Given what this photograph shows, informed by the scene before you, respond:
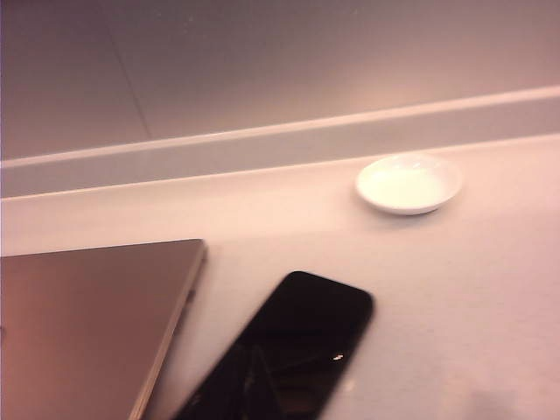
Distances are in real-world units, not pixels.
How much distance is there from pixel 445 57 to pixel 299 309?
1.069 ft

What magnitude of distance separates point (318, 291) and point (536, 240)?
19.3 centimetres

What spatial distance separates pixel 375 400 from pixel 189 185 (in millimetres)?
358

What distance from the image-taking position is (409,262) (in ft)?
1.126

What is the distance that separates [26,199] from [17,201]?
0.046ft

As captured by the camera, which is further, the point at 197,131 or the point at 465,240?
the point at 197,131

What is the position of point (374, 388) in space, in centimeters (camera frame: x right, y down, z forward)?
(5.7, 11.5, 25.7)

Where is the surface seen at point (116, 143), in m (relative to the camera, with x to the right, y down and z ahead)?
(-0.224, -0.086, 0.532)

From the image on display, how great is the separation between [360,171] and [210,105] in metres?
0.202

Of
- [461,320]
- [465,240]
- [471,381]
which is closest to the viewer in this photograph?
[471,381]

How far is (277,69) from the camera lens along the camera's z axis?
460 mm

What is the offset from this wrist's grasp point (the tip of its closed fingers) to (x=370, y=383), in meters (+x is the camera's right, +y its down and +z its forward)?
(0.065, 0.077, 0.164)

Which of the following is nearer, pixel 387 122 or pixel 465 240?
pixel 465 240

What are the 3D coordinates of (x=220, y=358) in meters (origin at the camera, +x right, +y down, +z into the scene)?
(-0.048, 0.110, 0.293)

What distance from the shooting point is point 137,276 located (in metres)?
0.354

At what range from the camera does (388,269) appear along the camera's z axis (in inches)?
13.41

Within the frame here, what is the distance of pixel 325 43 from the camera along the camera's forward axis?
1.446 ft

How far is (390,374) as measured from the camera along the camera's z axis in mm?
263

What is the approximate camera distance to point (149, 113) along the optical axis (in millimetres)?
503

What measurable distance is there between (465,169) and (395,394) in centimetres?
28.2

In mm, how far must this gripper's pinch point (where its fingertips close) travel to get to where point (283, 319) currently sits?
211

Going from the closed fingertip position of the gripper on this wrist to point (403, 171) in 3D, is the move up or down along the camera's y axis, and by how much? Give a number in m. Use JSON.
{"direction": "up", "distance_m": 0.078}

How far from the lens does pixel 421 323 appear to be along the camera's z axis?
29.1 centimetres

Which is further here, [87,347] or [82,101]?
[82,101]

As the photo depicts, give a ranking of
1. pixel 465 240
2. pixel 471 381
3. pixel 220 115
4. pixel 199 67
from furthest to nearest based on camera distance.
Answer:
pixel 220 115, pixel 199 67, pixel 465 240, pixel 471 381

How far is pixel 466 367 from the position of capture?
0.258 m

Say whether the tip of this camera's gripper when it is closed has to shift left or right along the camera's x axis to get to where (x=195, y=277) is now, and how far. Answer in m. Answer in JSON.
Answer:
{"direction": "left", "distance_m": 0.070}
